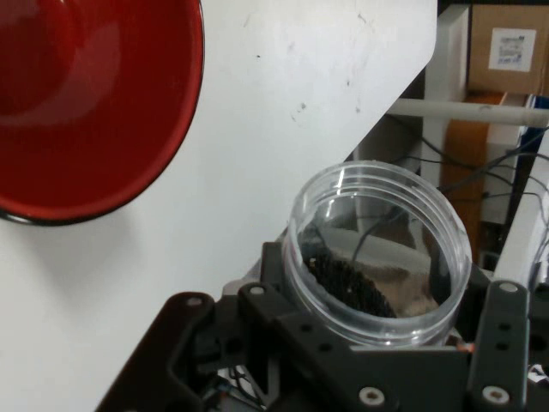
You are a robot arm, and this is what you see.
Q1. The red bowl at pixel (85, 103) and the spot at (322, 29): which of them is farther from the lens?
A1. The spot at (322, 29).

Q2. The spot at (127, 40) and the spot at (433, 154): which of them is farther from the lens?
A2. The spot at (433, 154).

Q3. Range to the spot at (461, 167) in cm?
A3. 133 centimetres.

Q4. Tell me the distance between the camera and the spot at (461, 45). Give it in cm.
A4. 127 centimetres.

